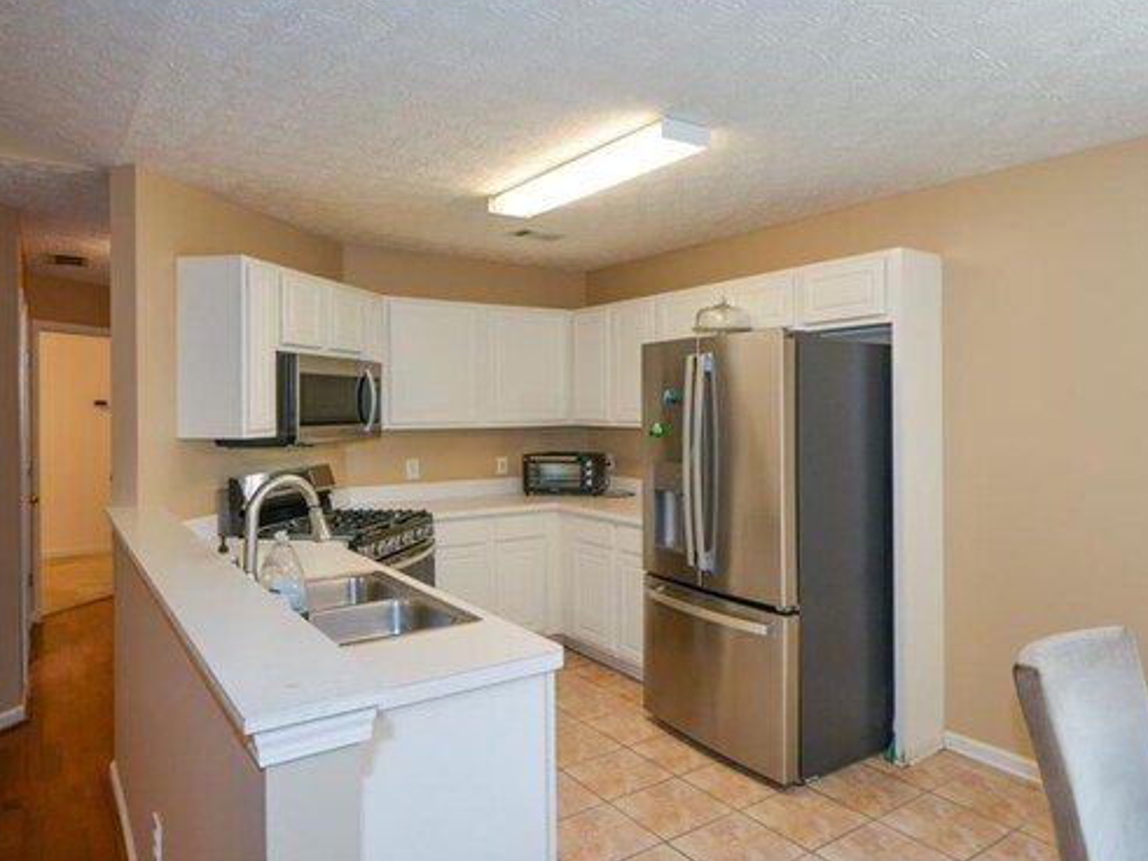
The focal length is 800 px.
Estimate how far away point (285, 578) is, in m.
2.137
